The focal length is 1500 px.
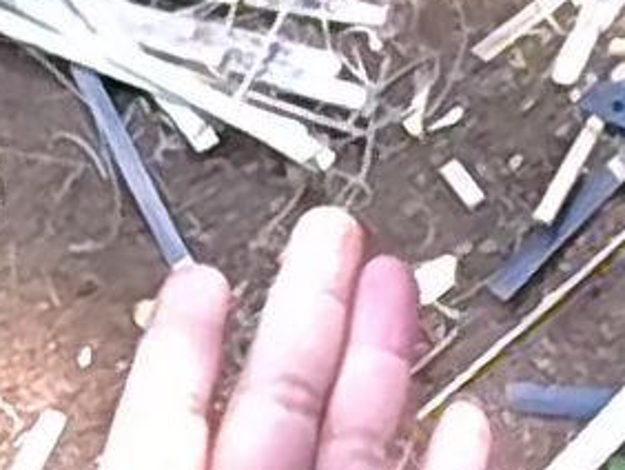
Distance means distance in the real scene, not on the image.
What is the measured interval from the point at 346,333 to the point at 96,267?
1.29 meters

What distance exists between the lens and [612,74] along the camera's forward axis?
5.418 feet

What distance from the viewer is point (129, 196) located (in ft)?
5.45

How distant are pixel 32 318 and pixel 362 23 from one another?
52.8 cm

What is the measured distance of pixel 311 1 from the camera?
179.8cm

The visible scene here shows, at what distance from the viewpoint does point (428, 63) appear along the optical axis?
172.9 cm

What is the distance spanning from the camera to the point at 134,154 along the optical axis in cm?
169.0

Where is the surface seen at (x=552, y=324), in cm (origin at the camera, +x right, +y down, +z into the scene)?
(24.4, 9.1, 152.8)

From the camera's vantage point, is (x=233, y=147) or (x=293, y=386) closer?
(x=293, y=386)

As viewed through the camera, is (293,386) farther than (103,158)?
No

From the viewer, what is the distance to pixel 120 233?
1.63 m

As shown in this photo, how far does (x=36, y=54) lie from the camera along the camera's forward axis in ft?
5.77

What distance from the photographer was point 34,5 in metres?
1.79

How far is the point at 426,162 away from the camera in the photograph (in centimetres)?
164.8

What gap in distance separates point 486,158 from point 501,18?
8.18 inches

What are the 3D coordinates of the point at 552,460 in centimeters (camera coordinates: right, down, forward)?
(23.0, 21.5, 143.7)

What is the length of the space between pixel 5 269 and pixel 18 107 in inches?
8.91

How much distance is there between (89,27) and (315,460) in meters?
1.49

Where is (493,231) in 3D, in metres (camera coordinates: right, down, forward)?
(0.189, -0.003, 1.578)

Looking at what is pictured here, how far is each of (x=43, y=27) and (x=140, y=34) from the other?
11.5cm
